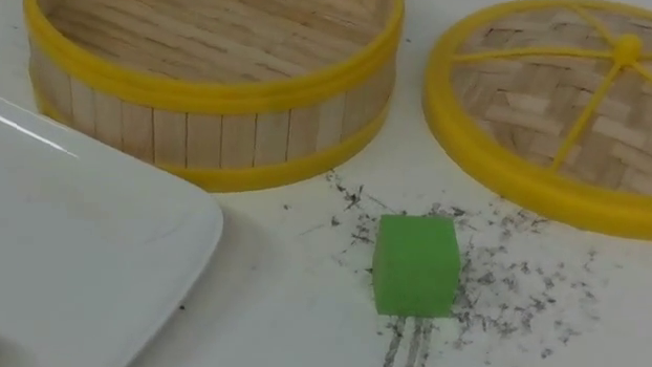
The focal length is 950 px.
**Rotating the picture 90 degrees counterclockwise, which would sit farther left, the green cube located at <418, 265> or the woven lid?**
the woven lid

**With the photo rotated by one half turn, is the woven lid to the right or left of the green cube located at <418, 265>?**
left

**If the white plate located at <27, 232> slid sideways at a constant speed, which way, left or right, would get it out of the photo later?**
right

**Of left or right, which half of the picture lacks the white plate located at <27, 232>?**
right

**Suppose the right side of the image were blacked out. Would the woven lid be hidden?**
yes

